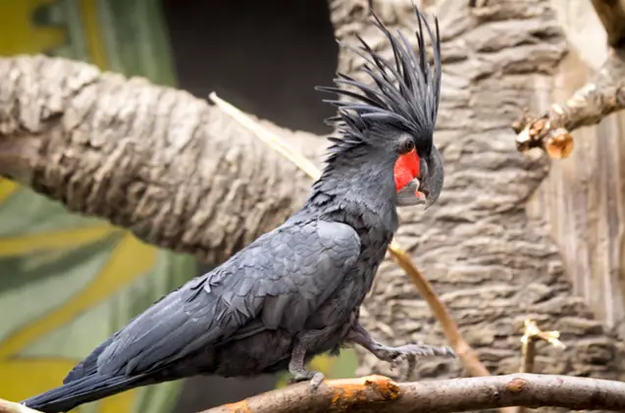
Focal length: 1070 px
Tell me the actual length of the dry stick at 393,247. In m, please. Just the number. 0.450
